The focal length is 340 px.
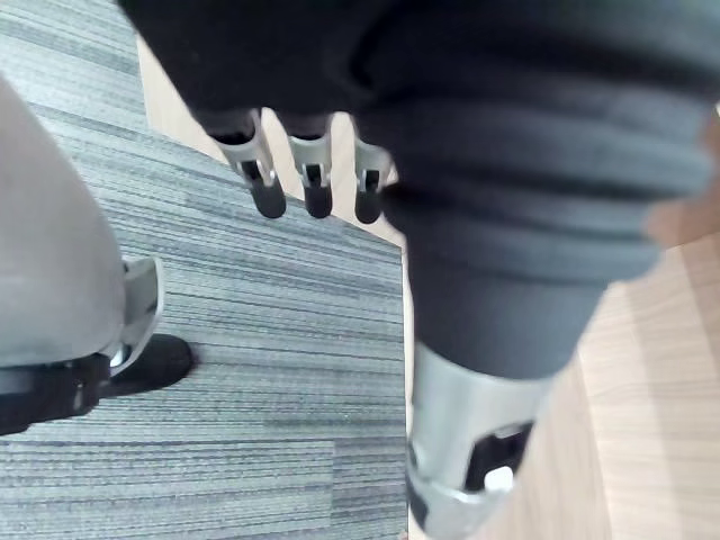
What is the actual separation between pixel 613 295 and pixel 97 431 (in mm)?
729

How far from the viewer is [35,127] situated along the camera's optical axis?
86mm

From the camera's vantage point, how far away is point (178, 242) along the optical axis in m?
0.452

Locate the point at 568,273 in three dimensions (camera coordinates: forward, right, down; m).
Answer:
(0.044, 0.027, -0.001)

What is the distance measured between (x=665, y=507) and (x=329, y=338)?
20.09 inches

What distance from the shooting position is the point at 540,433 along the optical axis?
0.503m

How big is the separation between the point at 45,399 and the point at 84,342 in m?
0.026

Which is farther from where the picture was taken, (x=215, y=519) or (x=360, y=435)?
(x=360, y=435)

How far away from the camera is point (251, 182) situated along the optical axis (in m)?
0.138

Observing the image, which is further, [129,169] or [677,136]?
[129,169]

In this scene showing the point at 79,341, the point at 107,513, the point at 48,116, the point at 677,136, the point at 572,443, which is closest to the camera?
the point at 677,136

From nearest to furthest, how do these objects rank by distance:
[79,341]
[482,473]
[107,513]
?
[482,473] → [79,341] → [107,513]

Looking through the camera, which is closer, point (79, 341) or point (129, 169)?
point (79, 341)

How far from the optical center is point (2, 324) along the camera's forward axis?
9.8cm

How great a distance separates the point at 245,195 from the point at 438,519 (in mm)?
521

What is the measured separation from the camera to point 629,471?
48.8 centimetres

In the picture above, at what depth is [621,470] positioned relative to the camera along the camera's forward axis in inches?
19.62

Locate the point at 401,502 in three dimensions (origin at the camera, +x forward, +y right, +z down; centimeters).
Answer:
(46.5, 4.7, 30.8)

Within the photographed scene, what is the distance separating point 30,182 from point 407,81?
0.097 metres

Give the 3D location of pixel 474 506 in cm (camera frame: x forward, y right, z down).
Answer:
(7.1, 2.3, 4.8)

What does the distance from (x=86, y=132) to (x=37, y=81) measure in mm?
93

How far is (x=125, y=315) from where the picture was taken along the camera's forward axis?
169 mm

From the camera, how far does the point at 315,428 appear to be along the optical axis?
446 millimetres
